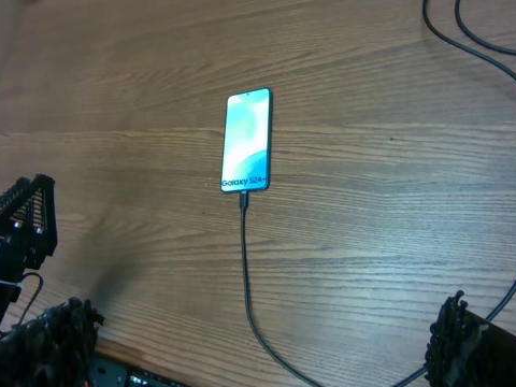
**What direction, left or right, puts the gripper in line with the phone @ (245, 167)?**
left

**What forward distance along the approach axis separates the fingertips from the phone @ (245, 167)?**
roughly 40.0cm

